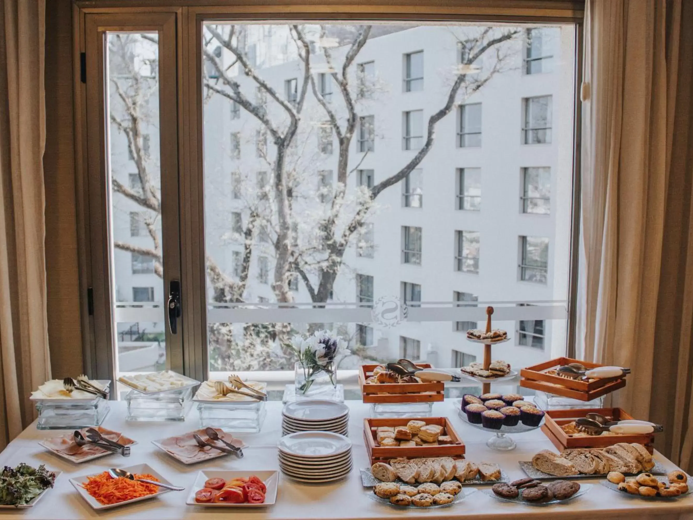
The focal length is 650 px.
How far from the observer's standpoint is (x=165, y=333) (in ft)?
8.47

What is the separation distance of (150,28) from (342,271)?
118cm

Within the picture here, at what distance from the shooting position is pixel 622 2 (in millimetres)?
2362

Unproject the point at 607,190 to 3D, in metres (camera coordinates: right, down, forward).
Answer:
(0.95, -0.25, 2.41)

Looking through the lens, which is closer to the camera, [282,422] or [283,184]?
[282,422]

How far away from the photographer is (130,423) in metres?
2.22

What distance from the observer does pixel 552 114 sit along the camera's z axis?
2.61m

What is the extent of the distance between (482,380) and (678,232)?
103 centimetres

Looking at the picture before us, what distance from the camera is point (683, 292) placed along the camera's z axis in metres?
2.55

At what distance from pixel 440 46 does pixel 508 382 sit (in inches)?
52.2

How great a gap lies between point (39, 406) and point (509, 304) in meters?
1.79

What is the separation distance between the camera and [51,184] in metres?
2.48

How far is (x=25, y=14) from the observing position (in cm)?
228

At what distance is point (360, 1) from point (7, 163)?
143 cm

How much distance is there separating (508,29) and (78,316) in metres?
2.02

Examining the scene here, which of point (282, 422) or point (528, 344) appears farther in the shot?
point (528, 344)

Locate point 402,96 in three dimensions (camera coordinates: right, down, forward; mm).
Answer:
(217, -639, 2565)

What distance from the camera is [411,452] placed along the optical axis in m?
1.89

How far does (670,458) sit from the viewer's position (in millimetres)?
2551

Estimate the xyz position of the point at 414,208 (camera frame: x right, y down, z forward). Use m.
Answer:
(0.27, -0.21, 2.62)
